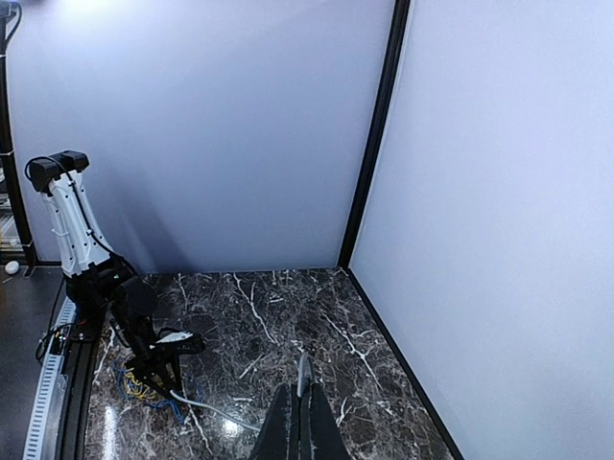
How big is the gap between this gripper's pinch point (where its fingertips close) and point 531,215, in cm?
52.5

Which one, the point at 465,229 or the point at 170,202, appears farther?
the point at 170,202

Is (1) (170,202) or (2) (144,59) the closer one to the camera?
(2) (144,59)

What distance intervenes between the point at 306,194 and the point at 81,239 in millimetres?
623

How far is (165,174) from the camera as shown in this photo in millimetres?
800

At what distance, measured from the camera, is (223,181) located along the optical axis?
858 mm

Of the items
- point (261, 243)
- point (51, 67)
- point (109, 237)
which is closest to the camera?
point (51, 67)

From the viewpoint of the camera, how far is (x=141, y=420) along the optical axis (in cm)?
50.5

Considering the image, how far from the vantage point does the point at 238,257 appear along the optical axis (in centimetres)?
99.4

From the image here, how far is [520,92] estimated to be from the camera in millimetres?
443

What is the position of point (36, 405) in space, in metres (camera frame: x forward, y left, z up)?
(0.448, 0.523, -0.351)

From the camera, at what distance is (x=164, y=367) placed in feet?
1.689

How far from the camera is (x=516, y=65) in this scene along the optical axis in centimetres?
44.0

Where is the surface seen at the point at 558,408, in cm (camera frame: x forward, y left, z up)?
(35.2, -41.2, -28.1)

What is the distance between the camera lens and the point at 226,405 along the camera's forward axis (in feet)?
1.897

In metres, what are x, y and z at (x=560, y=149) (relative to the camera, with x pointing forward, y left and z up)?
(0.384, -0.404, 0.124)

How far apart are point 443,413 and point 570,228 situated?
0.480m

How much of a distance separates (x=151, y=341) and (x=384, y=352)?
0.541 meters

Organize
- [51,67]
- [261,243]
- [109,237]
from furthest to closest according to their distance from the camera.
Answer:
[261,243]
[109,237]
[51,67]

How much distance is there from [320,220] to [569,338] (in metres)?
0.760

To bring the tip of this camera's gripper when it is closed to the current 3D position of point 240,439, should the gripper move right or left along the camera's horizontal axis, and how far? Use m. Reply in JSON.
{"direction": "left", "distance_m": 0.107}

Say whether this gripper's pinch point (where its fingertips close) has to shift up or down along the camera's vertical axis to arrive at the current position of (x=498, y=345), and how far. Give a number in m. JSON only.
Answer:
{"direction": "down", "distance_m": 0.157}

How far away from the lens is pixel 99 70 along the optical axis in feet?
2.021

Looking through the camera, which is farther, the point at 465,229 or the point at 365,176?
the point at 365,176

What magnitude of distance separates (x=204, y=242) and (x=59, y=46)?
0.673 metres

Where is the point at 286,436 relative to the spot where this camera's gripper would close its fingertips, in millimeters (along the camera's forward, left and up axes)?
(-28, 3, 5)

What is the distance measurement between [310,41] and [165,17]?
1.169ft
